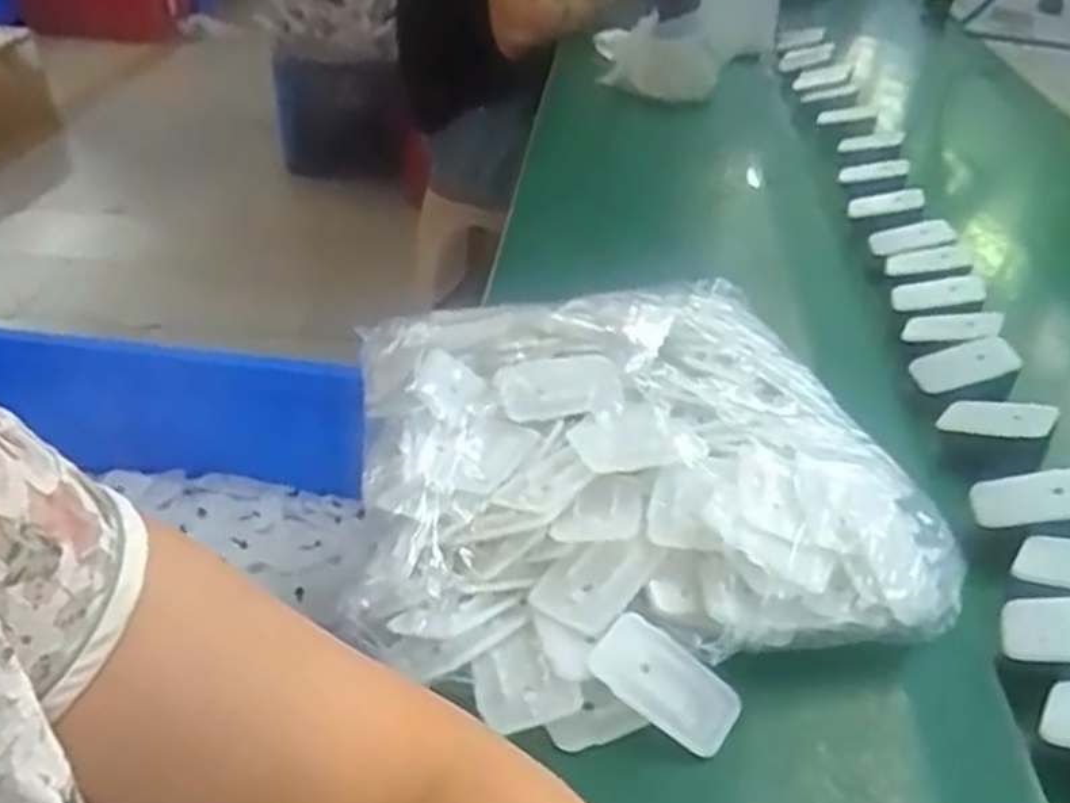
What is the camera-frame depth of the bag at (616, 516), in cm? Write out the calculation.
Opposite edges: (352, 588), (963, 588)
Actual span across the view ≈ 33.7 cm
Apparent span = 963 - 352 = 611 px
Focal length ≈ 990 px
Distance = focal length × actual span / apparent span = 990 × 33.7 / 611 = 54.6 cm
